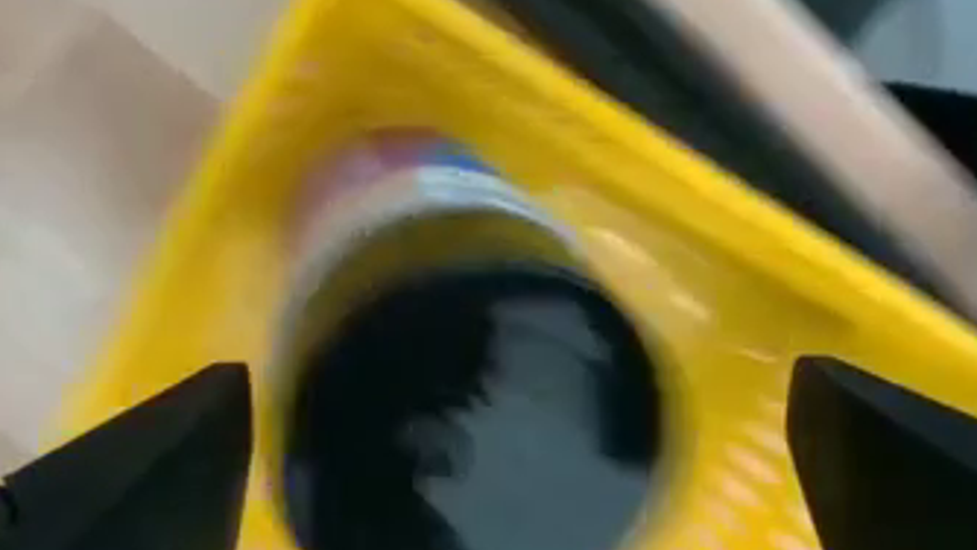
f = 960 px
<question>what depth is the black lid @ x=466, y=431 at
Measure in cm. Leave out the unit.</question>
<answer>9.5</answer>
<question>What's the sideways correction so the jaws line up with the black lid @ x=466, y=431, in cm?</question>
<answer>0.9 to the left</answer>
